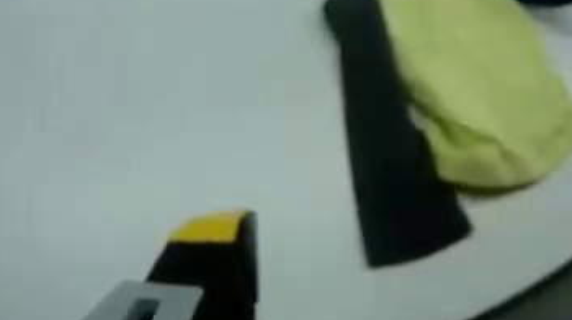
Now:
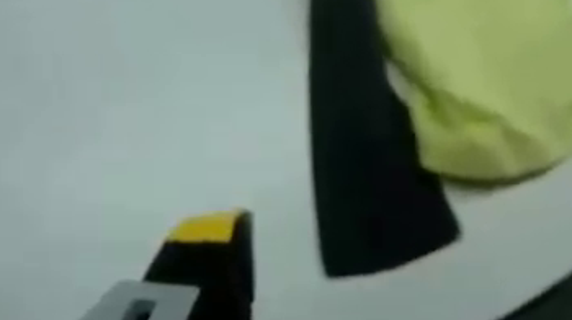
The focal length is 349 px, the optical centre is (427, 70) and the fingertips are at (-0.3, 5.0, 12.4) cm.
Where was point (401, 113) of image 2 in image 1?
[420, 138]
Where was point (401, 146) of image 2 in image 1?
[422, 162]
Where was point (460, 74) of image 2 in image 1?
[464, 108]
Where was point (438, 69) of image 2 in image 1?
[447, 104]
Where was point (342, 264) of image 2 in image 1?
[380, 256]
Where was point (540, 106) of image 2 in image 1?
[525, 134]
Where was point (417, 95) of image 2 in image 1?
[432, 125]
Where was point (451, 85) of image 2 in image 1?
[458, 116]
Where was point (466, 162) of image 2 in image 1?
[473, 174]
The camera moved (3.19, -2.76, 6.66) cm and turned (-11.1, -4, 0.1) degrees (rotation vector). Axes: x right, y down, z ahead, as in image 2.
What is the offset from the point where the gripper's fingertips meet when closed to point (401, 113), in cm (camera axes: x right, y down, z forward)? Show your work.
In image 1: (420, 138)
Lens distortion: small
With the camera's turn undone = (420, 138) rotated by (11.1, 4, -0.1) degrees = (444, 70)
Shift in x = 444 − 401 = 43 px
Pixels from centre = 444 − 427 = 17 px
Depth = (focal length × move right − pixels from centre × move ahead) / shift = (349 × 3.19 − 17 × 6.66) / 43 = (1113.31 − 113.22) / 43 = 1000.09 / 43 = 23.3 cm
Right of the camera = (x − centre x) × depth / focal length = (401 − 427) × 23.3 / 349 = -1.7 cm
Down from the camera = (y − centre y) × depth / focal length = (113 − 70) × 23.3 / 349 = 2.9 cm
From the fingertips = (right, down, depth) − fingertips = (-1.7, 2.9, 23.3) − (-0.3, 5.0, 12.4) = (-1.4, -2.1, 10.9) cm
Would the fingertips close on that exact spot? no
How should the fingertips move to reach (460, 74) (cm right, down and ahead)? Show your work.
In image 1: (464, 108)
Lens distortion: small
With the camera's turn undone = (464, 108) rotated by (11.1, 4, -0.1) degrees = (489, 40)
Shift in y = 40 − 74 = -34 px
Pixels from centre = 40 − 70 = -30 px
Depth = (focal length × move down − pixels from centre × move ahead) / shift = (349 × (-2.76) − (-30) × 6.66) / (-34) = (-963.24 − (-199.8)) / (-34) = -763.44 / (-34) = 22.5 cm
Right of the camera = (x − centre x) × depth / focal length = (460 − 427) × 22.5 / 349 = 2.1 cm
Down from the camera = (y − centre y) × depth / focal length = (74 − 70) × 22.5 / 349 = 0.3 cm
From the fingertips = (right, down, depth) − fingertips = (2.1, 0.3, 22.5) − (-0.3, 5.0, 12.4) = (2.4, -4.7, 10.1) cm
Would the fingertips close on that exact spot? no
